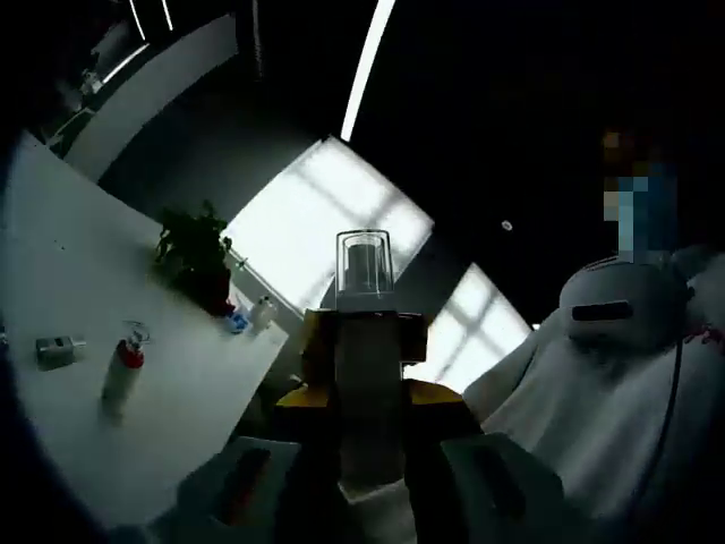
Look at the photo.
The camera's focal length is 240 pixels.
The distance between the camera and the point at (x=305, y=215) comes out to 246 cm.
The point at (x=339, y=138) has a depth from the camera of 266 cm.
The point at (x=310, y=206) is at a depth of 249 cm.
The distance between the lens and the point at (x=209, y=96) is 218 cm.
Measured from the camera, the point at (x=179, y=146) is 200 cm away.
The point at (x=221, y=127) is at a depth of 220 cm.
